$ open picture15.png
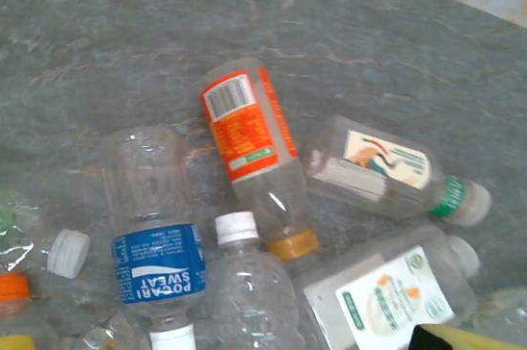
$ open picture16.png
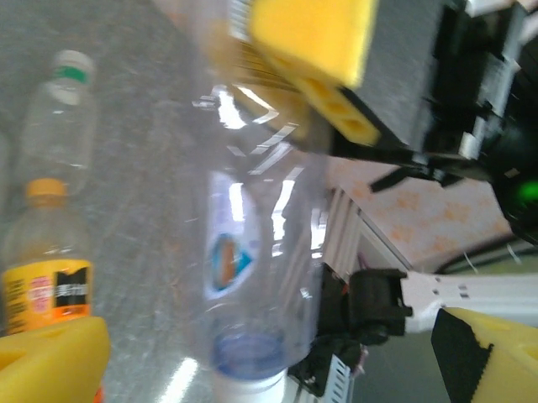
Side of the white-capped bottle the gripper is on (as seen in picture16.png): right
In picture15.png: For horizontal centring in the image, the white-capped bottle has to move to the left.
